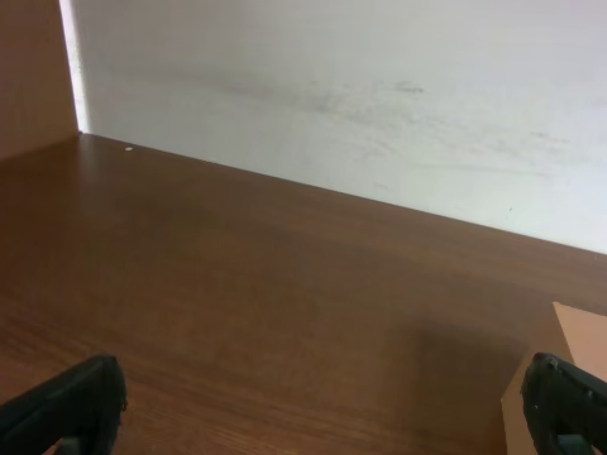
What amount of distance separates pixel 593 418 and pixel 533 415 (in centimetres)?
2.2

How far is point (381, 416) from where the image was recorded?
286 mm

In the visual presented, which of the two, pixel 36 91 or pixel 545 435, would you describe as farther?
pixel 36 91

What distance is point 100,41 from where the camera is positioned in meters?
0.66

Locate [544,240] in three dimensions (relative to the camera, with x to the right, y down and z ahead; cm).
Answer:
(34.7, 1.9, 56.8)

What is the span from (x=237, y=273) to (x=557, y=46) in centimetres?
46.5

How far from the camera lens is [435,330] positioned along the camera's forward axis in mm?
373

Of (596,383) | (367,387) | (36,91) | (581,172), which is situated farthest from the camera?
(36,91)

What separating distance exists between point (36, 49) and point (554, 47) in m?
0.70

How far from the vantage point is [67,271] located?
1.279ft

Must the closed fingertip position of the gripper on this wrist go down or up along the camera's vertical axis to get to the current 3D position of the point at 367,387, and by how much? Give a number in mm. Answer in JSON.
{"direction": "down", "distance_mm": 87}

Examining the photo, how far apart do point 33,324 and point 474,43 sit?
1.818ft

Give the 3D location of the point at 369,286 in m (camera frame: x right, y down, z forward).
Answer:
(0.069, 0.061, 0.422)

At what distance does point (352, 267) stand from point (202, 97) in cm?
37.7

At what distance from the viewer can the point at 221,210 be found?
534 millimetres

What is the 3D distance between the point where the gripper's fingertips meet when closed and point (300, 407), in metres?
0.21

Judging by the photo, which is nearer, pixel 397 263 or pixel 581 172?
pixel 397 263

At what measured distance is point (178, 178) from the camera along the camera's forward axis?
60.6 cm

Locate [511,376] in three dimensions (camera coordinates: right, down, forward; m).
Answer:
(0.174, 0.125, 0.331)

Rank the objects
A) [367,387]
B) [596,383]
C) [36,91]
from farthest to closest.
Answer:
1. [36,91]
2. [367,387]
3. [596,383]

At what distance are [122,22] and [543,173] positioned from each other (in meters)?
0.65

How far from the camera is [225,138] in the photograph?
66.4 centimetres

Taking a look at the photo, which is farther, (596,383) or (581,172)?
(581,172)

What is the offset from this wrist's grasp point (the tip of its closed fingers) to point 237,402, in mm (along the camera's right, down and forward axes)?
(-50, 87, 190)

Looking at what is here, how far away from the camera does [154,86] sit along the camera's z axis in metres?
0.66

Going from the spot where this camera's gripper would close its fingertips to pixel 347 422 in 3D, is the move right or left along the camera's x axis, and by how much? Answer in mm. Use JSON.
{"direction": "right", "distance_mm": 25}

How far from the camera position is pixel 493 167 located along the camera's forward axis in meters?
0.56
